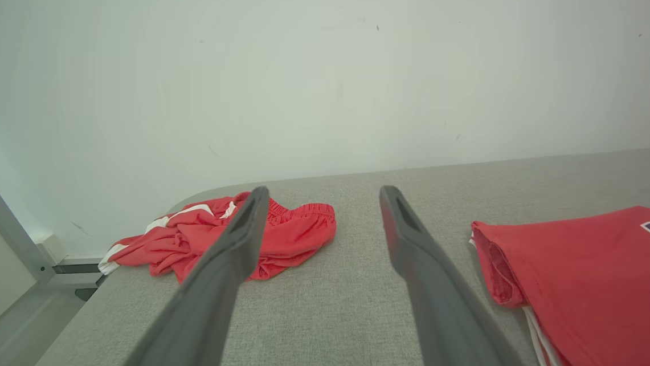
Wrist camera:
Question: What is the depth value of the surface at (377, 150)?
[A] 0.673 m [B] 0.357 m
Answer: A

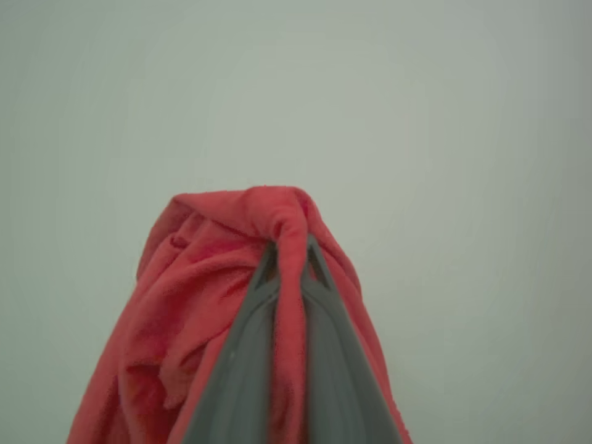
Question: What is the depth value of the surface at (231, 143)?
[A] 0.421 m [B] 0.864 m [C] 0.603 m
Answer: A

